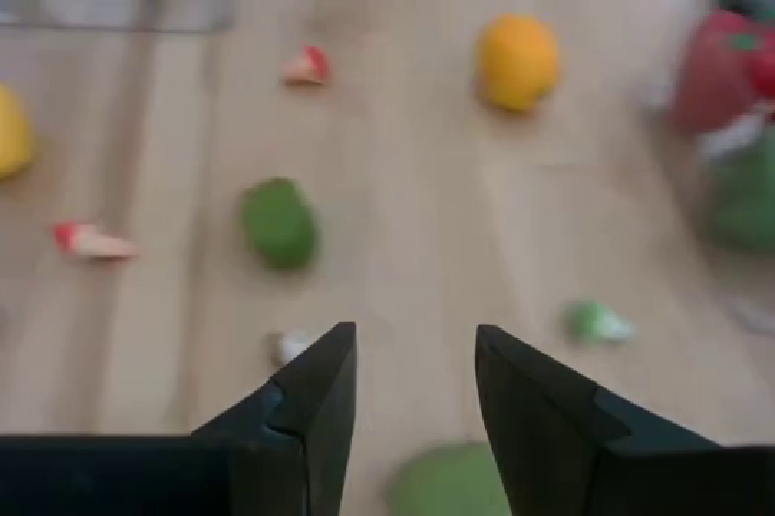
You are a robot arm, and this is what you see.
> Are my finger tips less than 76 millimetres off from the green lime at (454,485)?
No
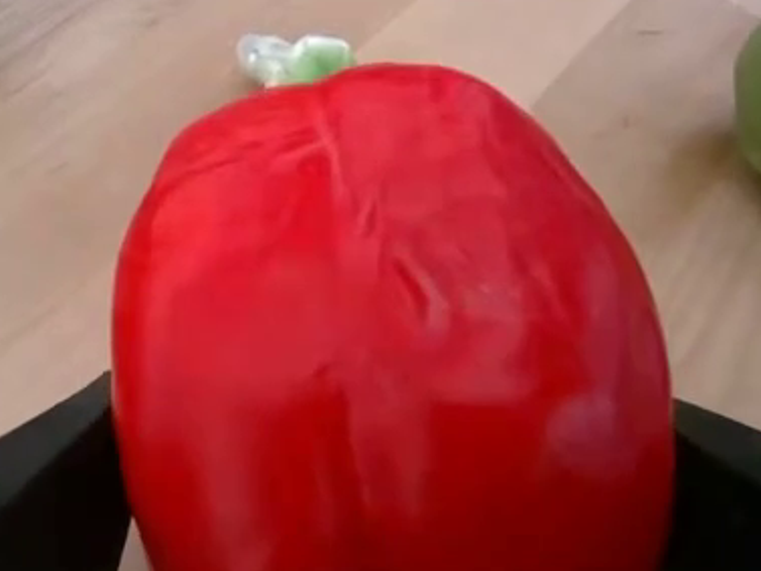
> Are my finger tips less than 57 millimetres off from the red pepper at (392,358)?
Yes
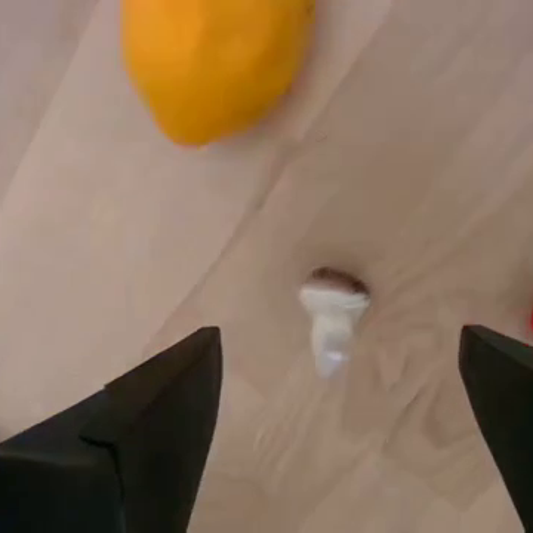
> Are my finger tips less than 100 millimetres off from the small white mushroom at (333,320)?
Yes
